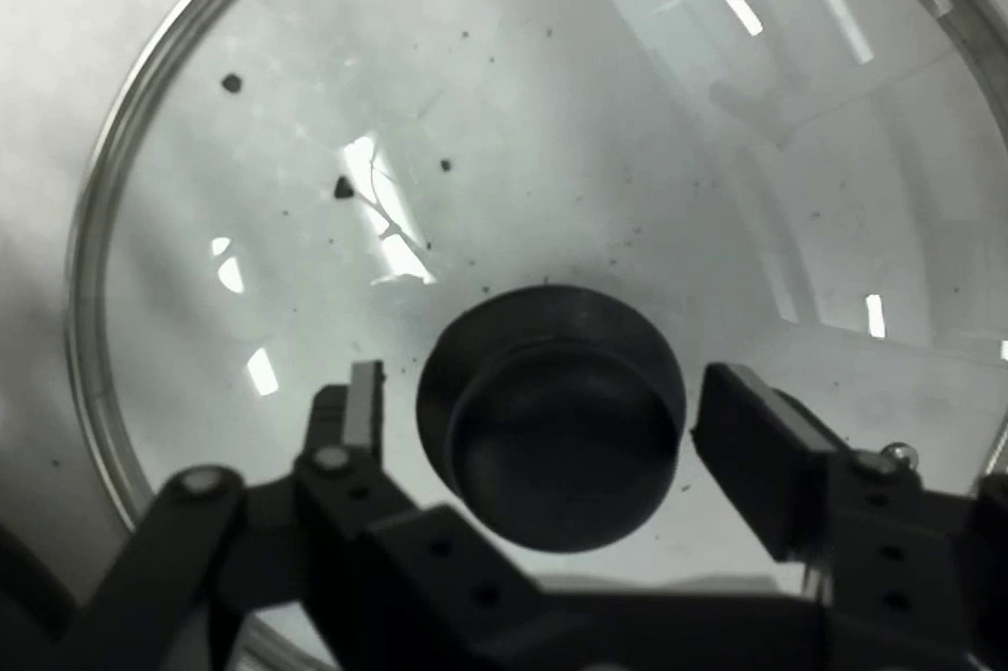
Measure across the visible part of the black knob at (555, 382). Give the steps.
True size ≈ 6.3 cm
Edges: (523, 545), (575, 287)
Size in pixels = √((575 − 523)² + (545 − 287)²) = 263 px
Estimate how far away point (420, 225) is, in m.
0.20
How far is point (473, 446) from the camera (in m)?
0.17
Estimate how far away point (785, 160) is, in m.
0.19
